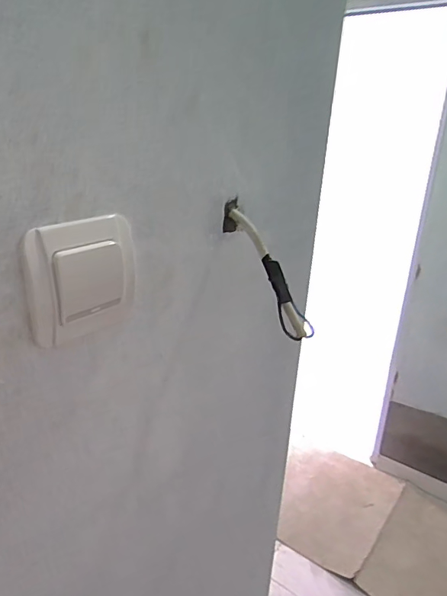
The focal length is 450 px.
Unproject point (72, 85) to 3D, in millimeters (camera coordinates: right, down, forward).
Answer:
(-88, -124, 262)

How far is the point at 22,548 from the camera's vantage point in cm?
32.3

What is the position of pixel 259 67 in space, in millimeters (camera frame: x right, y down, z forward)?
(32, -203, 394)

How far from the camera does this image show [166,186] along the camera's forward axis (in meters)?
0.342

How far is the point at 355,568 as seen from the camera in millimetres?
1839

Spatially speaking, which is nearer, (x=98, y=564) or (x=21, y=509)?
(x=21, y=509)

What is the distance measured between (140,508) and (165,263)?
0.235m

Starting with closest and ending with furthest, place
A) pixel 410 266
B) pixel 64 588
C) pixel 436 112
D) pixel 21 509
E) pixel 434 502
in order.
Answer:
pixel 21 509, pixel 64 588, pixel 436 112, pixel 410 266, pixel 434 502

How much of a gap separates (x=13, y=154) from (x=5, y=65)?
0.044 metres

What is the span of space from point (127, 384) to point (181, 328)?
6.9cm

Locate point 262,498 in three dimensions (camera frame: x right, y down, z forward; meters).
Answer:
(0.057, 0.290, 0.650)

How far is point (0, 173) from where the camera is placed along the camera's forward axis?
244mm

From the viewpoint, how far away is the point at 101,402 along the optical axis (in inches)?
13.59

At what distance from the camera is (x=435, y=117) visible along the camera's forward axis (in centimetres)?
185.7

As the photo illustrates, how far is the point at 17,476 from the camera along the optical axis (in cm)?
29.9

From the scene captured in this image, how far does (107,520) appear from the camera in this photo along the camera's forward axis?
0.388 m

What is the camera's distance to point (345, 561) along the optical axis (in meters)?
1.864

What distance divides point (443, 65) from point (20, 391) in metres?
2.108

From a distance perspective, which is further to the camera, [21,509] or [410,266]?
[410,266]

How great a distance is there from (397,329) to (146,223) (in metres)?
2.021

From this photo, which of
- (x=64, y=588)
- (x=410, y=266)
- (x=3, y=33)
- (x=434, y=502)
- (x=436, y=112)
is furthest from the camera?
(x=434, y=502)

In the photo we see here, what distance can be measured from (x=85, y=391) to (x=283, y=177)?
0.291m

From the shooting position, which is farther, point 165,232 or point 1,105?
point 165,232
